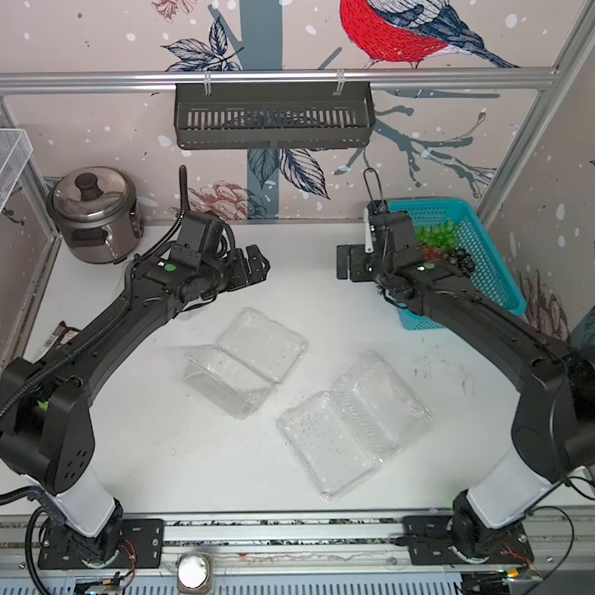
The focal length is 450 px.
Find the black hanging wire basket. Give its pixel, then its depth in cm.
(222, 115), 108.6 cm
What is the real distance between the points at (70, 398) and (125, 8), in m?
0.764
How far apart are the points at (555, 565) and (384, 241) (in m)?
0.591
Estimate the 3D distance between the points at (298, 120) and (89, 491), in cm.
87.1
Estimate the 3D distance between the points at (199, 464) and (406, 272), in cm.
51.6
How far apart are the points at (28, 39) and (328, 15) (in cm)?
60.4
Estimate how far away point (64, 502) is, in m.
0.538
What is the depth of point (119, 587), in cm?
71.8
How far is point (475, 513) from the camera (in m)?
0.647
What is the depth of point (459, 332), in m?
0.592
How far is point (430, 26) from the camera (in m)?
0.897
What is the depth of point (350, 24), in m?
0.897
